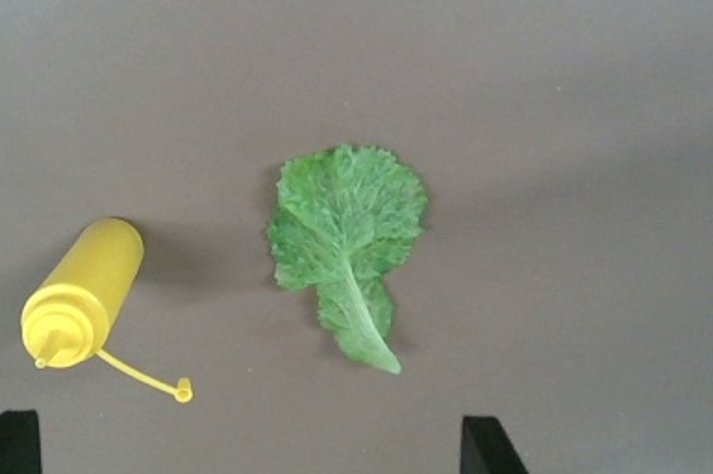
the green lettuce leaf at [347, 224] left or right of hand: right
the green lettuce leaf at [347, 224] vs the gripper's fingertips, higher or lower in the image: higher
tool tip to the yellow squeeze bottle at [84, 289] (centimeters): 25.4
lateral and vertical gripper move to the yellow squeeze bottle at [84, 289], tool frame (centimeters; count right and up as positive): (-10.8, -3.2)
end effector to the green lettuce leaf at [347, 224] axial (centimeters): 35.2
